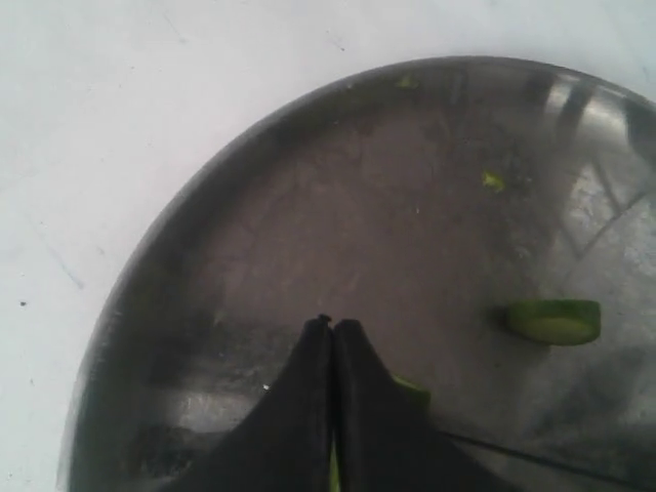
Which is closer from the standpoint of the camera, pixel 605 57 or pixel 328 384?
pixel 328 384

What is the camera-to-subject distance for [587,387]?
173 millimetres

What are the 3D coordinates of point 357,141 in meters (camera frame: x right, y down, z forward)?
(0.011, -0.029, 0.180)

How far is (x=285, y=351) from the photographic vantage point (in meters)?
0.166

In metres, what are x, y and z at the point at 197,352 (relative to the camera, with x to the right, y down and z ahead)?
(-0.041, 0.041, 0.160)

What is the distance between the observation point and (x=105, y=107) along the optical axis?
0.183m

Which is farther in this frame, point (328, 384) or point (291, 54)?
point (291, 54)

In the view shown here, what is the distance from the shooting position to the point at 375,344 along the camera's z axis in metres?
0.170

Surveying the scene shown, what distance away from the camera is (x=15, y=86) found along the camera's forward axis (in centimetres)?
18.1

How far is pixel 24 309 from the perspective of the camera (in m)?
0.162

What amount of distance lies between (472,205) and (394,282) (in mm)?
41

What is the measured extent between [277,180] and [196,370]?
0.067 metres

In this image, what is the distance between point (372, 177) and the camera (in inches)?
7.13

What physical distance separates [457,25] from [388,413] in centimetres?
17.6

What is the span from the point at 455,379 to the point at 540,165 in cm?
8.5

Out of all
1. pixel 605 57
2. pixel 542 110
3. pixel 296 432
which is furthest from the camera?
pixel 605 57

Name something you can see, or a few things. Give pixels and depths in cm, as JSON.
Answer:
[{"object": "plate", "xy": [359, 205], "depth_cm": 17.9}, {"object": "cut slice", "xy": [554, 321], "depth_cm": 16.0}]

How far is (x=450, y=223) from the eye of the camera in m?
0.183
